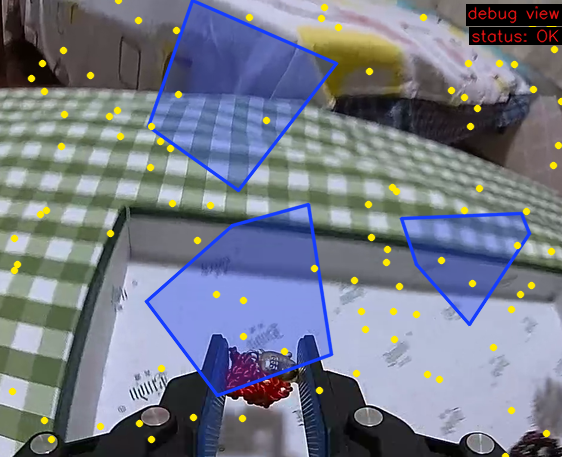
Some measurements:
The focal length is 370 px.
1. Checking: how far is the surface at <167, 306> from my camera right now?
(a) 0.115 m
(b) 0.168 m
b
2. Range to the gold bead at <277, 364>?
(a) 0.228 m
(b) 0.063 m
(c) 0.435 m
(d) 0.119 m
d
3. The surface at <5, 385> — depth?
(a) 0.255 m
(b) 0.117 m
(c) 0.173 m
b
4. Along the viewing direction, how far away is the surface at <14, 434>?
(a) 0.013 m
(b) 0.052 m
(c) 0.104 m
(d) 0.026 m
c
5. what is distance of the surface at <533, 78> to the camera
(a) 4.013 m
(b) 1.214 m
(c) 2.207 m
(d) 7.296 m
b
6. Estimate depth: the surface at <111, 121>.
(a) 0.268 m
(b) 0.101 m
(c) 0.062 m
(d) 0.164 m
a
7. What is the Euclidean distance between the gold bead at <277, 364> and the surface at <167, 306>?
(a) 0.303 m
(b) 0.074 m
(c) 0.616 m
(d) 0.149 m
b
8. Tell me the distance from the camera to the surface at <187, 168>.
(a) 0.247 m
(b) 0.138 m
a
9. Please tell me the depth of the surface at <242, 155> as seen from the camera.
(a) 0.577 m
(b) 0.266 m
b
